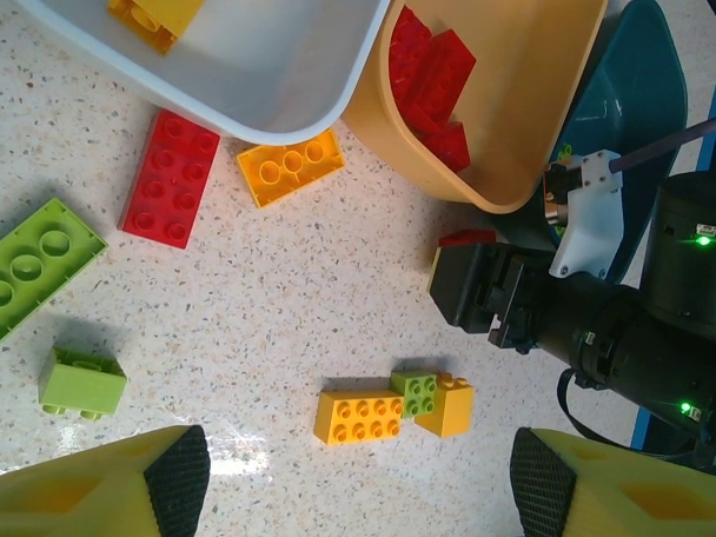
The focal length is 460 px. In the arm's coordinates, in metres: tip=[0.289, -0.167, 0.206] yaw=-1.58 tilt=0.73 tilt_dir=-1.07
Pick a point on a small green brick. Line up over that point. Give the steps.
Small green brick: at (417, 385)
Going straight down, the gripper lands at: (142, 304)
Gap right in the picture ≈ 0.184 m
Gap up in the picture ≈ -0.079 m
Picture right, in the arm's axes = (cos(yaw), sin(yaw)) = (cos(-1.58), sin(-1.58)) = (-0.009, -1.000)
Picture up, in the arm's axes = (-sin(yaw), cos(yaw)) = (1.000, -0.009)
Move = gap right · picture right + gap up · picture up = 0.184 · (-0.009, -1.000) + (-0.079) · (1.000, -0.009) = (-0.081, -0.183) m
Target = tip + move = (0.289, -0.167) + (-0.081, -0.183) = (0.208, -0.350) m
Length of the move = √((-0.081)² + (-0.183)²) = 0.200 m
Lined up already (within 0.02 m)? 0.200 ≥ 0.02, so no
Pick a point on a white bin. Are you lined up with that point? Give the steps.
White bin: at (265, 71)
Going straight down, the gripper lands at: (142, 304)
Gap right in the picture ≈ 0.075 m
Gap up in the picture ≈ 0.132 m
Picture right, in the arm's axes = (cos(yaw), sin(yaw)) = (cos(-1.58), sin(-1.58)) = (-0.009, -1.000)
Picture up, in the arm's axes = (-sin(yaw), cos(yaw)) = (1.000, -0.009)
Move = gap right · picture right + gap up · picture up = 0.075 · (-0.009, -1.000) + 0.132 · (1.000, -0.009) = (0.131, -0.076) m
Target = tip + move = (0.289, -0.167) + (0.131, -0.076) = (0.420, -0.243) m
Length of the move = √(0.131² + (-0.076)²) = 0.151 m
Lined up (within 0.02 m)? 0.151 ≥ 0.02, so no
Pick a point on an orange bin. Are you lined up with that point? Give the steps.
Orange bin: at (530, 46)
Going straight down, the gripper lands at: (142, 304)
Gap right in the picture ≈ 0.308 m
Gap up in the picture ≈ 0.189 m
Picture right, in the arm's axes = (cos(yaw), sin(yaw)) = (cos(-1.58), sin(-1.58)) = (-0.009, -1.000)
Picture up, in the arm's axes = (-sin(yaw), cos(yaw)) = (1.000, -0.009)
Move = gap right · picture right + gap up · picture up = 0.308 · (-0.009, -1.000) + 0.189 · (1.000, -0.009) = (0.186, -0.310) m
Target = tip + move = (0.289, -0.167) + (0.186, -0.310) = (0.475, -0.477) m
Length of the move = √(0.186² + (-0.310)²) = 0.362 m
Lined up (within 0.02 m)? 0.362 ≥ 0.02, so no
